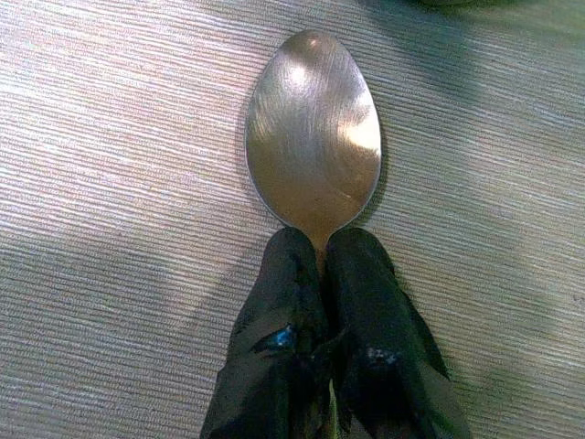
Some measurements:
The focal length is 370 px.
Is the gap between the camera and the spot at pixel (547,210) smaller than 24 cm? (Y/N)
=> Y.
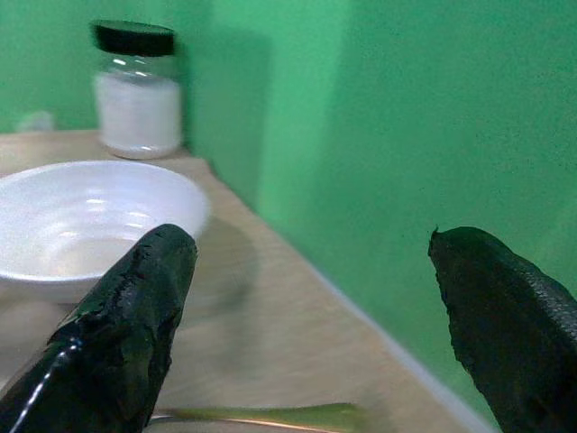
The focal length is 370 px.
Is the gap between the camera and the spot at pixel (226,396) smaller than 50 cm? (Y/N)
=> Y.
